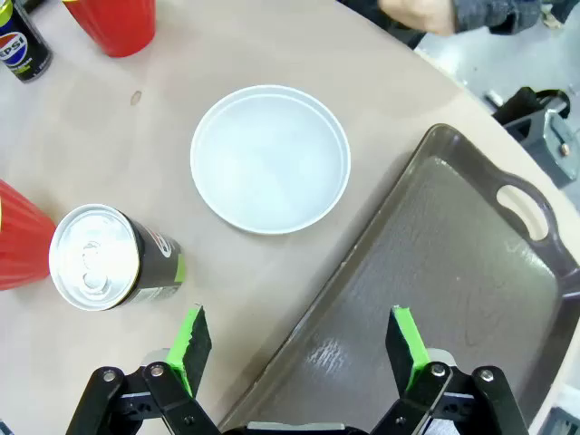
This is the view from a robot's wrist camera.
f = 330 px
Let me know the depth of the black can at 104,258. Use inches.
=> about 5.4 in
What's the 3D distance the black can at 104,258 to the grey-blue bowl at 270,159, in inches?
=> about 6.7 in
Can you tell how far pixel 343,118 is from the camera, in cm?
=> about 29.3 cm
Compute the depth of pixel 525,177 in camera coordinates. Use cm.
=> about 31.3 cm
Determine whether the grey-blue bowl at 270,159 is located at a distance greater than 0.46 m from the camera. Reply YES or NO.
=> NO
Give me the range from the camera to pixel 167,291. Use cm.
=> about 21.8 cm
